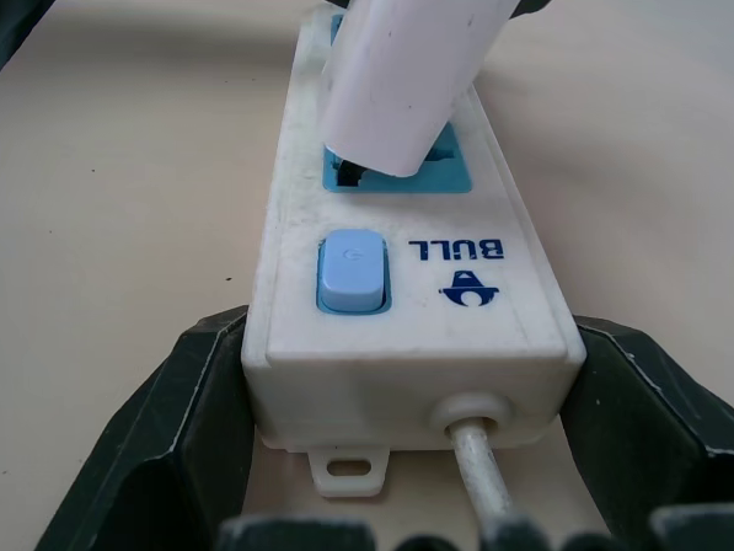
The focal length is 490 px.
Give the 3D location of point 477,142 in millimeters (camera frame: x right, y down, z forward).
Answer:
(28, -33, 122)

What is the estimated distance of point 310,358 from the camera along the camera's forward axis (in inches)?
2.98

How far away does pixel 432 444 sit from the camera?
92 mm

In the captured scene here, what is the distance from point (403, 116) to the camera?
0.301 feet

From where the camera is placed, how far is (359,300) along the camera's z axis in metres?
0.081

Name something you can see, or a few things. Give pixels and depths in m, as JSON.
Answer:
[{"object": "white charger", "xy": [408, 70], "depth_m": 0.085}, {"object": "power strip", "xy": [401, 283], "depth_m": 0.087}]

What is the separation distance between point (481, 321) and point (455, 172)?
1.66 inches

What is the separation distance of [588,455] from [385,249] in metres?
0.050

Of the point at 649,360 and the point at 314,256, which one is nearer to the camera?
the point at 649,360

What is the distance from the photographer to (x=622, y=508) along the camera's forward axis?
0.235ft

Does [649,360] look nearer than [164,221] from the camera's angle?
Yes

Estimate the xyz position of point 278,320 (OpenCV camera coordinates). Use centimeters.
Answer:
(-1.5, 0.7, 8.0)

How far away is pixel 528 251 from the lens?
9.3 cm

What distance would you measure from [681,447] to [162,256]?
0.125 m

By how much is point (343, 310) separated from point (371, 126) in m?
0.036

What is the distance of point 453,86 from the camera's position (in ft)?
0.288

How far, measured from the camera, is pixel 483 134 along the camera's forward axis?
125 millimetres
